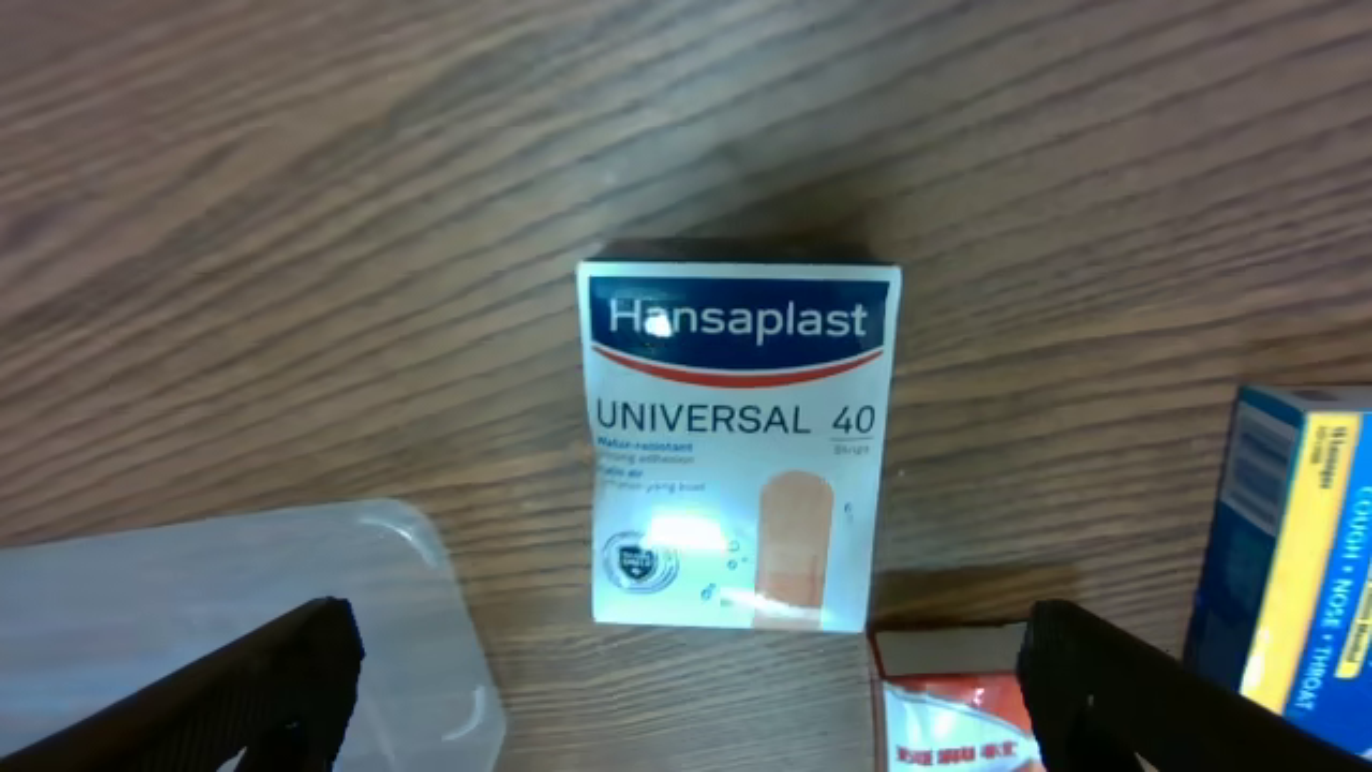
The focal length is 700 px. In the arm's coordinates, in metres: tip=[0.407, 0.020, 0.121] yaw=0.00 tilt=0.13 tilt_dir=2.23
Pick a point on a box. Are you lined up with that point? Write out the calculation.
Box: at (1278, 631)
Spot straight below the gripper: (708, 410)
Error right in the picture ~ 0.161 m
Error up in the picture ~ -0.064 m
Picture right, in the arm's axes = (cos(yaw), sin(yaw)) = (cos(0.00), sin(0.00)) = (1.000, 0.000)
Picture up, in the arm's axes = (-sin(yaw), cos(yaw)) = (0.000, 1.000)
Move = error right * picture right + error up * picture up = 0.161 * (1.000, 0.000) + (-0.064) * (0.000, 1.000) = (0.161, -0.064) m
Goal = tip + move = (0.407, 0.020) + (0.161, -0.064) = (0.568, -0.044) m
Distance to move = sqrt(0.161**2 + (-0.064)**2) = 0.173 m
Lined up (within 0.02 m)? 0.173 >= 0.02, so no
